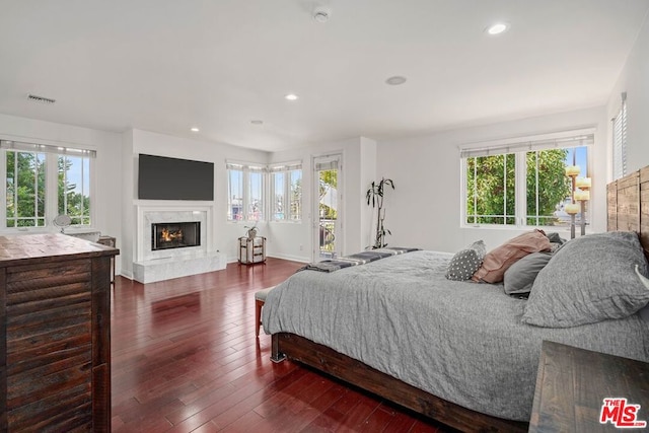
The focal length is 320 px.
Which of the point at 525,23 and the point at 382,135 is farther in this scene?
the point at 382,135

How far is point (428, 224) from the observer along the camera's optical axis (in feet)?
18.2

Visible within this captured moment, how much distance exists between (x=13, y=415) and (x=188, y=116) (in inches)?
160

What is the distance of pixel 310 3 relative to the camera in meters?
2.06

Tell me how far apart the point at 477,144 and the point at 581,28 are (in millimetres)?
2707

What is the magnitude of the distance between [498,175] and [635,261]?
3779mm

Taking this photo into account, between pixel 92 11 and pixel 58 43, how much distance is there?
27.1 inches

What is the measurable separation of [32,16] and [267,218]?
18.7 feet

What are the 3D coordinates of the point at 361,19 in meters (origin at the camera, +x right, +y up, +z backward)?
(0.26, 1.36, -2.24)

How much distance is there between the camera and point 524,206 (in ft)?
15.4

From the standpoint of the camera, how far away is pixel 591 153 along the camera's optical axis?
4.14 m

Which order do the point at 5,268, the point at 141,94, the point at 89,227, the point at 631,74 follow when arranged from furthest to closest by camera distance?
the point at 89,227 > the point at 141,94 > the point at 631,74 > the point at 5,268

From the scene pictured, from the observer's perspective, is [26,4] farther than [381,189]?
No

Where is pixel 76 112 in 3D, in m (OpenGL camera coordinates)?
(-3.34, 1.41, -4.36)

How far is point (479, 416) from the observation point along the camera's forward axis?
1.63m

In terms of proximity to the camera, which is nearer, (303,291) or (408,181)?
(303,291)

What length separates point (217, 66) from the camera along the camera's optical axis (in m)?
2.94

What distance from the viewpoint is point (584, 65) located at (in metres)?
2.93

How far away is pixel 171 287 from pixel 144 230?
1306 mm

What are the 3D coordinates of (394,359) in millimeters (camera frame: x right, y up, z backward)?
(415, -841, -1906)

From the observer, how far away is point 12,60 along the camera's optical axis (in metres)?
2.83

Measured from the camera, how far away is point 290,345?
8.23ft

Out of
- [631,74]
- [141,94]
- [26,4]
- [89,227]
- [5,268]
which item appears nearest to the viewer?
[5,268]
